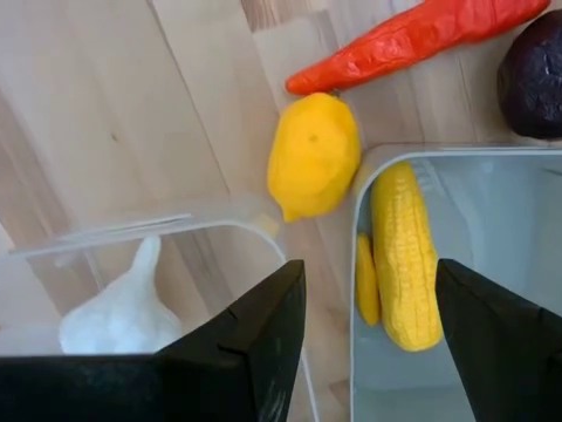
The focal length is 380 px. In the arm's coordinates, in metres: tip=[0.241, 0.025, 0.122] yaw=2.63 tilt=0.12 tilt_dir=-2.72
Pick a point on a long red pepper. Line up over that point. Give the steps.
Long red pepper: at (441, 24)
Where the gripper would land: (342, 202)
Offset right in the image ≈ 0.048 m
Offset up in the image ≈ 0.088 m
Image right, in the arm's axes = (cos(yaw), sin(yaw)) = (cos(2.63), sin(2.63)) = (-0.872, 0.490)
Image up, in the arm's axes = (-sin(yaw), cos(yaw)) = (-0.490, -0.872)
Move = offset right × image right + offset up × image up = 0.048 × (-0.872, 0.490) + 0.088 × (-0.490, -0.872) = (-0.085, -0.053) m
Goal = tip + move = (0.241, 0.025) + (-0.085, -0.053) = (0.156, -0.028) m
Length of the move = √((-0.085)² + (-0.053)²) = 0.100 m
Lined up before moving (within 0.02 m)? 0.100 ≥ 0.02, so no
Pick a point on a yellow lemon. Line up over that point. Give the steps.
Yellow lemon: at (314, 158)
Where the gripper would land: (342, 202)
Offset right in the image ≈ -0.015 m
Offset up in the image ≈ 0.024 m
Image right, in the arm's axes = (cos(yaw), sin(yaw)) = (cos(2.63), sin(2.63)) = (-0.872, 0.490)
Image up, in the arm's axes = (-sin(yaw), cos(yaw)) = (-0.490, -0.872)
Move = offset right × image right + offset up × image up = -0.015 × (-0.872, 0.490) + 0.024 × (-0.490, -0.872) = (0.001, -0.028) m
Goal = tip + move = (0.241, 0.025) + (0.001, -0.028) = (0.242, -0.003) m
Length of the move = √(0.001² + (-0.028)²) = 0.028 m
Lined up before moving (within 0.02 m)? 0.028 ≥ 0.02, so no
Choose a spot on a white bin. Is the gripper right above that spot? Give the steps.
White bin: at (546, 215)
Where the gripper would land: (342, 202)
Offset right in the image ≈ 0.130 m
Offset up in the image ≈ -0.015 m
Image right, in the arm's axes = (cos(yaw), sin(yaw)) = (cos(2.63), sin(2.63)) = (-0.872, 0.490)
Image up, in the arm's axes = (-sin(yaw), cos(yaw)) = (-0.490, -0.872)
Move = offset right × image right + offset up × image up = 0.130 × (-0.872, 0.490) + (-0.015) × (-0.490, -0.872) = (-0.106, 0.077) m
Goal = tip + move = (0.241, 0.025) + (-0.106, 0.077) = (0.135, 0.102) m
Length of the move = √((-0.106)² + 0.077²) = 0.131 m
Lined up (within 0.02 m)? 0.131 ≥ 0.02, so no
